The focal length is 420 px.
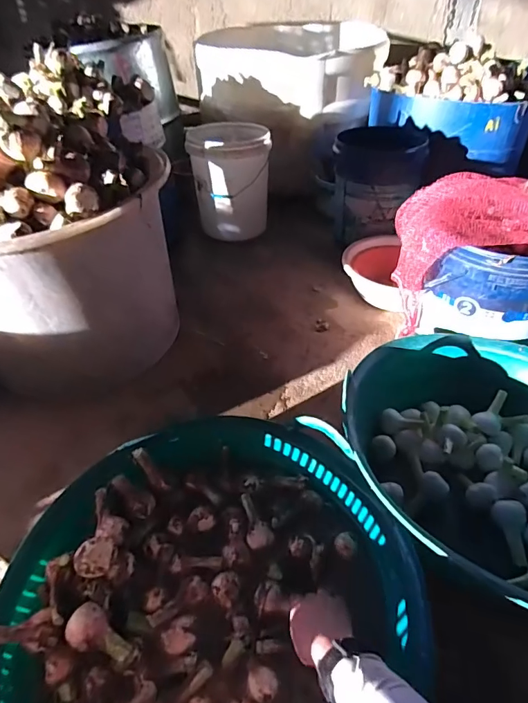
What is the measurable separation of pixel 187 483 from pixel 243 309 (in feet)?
2.298

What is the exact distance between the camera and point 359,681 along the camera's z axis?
380mm

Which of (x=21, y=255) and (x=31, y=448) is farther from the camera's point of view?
(x=31, y=448)

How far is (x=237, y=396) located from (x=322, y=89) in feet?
4.203

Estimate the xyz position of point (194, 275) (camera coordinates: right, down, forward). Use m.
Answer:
(-0.256, -0.280, 1.533)

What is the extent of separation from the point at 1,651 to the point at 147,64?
1.963 metres

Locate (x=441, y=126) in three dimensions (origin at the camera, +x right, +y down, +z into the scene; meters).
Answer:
(0.602, -0.762, 1.391)

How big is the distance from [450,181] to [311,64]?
913mm

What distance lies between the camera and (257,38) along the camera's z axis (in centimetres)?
217.0

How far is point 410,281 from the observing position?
36.18 inches

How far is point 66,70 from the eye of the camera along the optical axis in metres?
1.275

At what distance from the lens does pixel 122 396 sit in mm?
1030

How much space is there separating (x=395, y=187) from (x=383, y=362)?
771mm

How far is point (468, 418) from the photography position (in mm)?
849

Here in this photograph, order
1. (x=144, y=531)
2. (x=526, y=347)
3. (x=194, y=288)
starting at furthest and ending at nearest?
(x=194, y=288) → (x=526, y=347) → (x=144, y=531)

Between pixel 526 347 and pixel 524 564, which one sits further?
pixel 526 347

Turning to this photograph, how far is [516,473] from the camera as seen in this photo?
2.492 ft

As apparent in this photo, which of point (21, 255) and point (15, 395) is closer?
point (21, 255)

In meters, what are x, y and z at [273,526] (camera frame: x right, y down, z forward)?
(0.016, 0.274, 0.655)

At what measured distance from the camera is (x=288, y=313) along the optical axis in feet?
4.163

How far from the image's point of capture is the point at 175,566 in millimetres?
621

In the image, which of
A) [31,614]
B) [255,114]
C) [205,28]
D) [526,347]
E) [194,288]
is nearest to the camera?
[31,614]

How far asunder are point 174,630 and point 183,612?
2.3 cm
